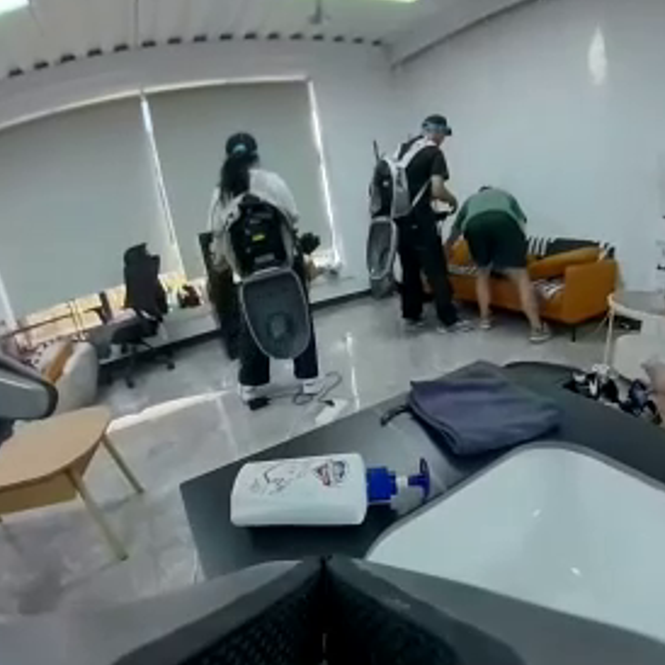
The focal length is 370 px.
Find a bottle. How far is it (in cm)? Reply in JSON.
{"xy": [328, 489], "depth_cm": 29.3}
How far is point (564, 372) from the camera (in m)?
1.753
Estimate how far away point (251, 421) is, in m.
2.005
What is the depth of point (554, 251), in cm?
276.1
